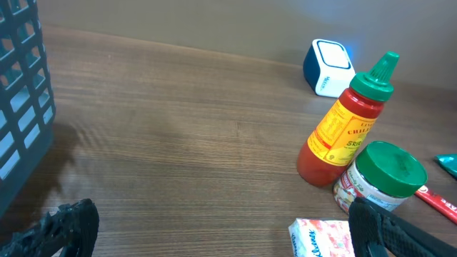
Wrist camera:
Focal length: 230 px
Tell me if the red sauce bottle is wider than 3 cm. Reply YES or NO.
YES
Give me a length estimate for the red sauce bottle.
Roughly 18 cm
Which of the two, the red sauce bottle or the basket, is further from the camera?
The red sauce bottle
